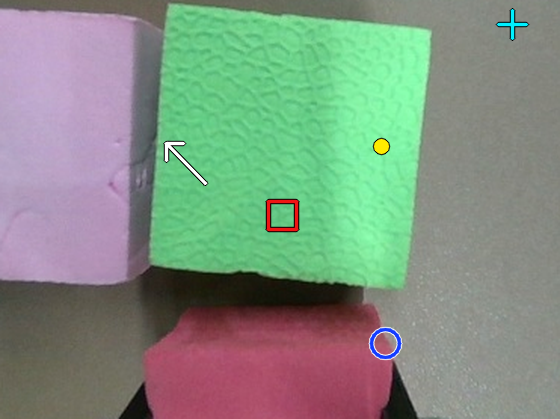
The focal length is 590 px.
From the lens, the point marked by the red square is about 14 cm away.
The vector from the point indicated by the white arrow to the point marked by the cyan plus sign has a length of 12 cm.
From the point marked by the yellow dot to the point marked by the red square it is 3 cm.
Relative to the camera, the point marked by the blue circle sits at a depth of 14 cm.
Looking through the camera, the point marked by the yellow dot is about 14 cm away.
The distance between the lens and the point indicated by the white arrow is 14 cm.
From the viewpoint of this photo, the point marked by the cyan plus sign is 18 cm away.
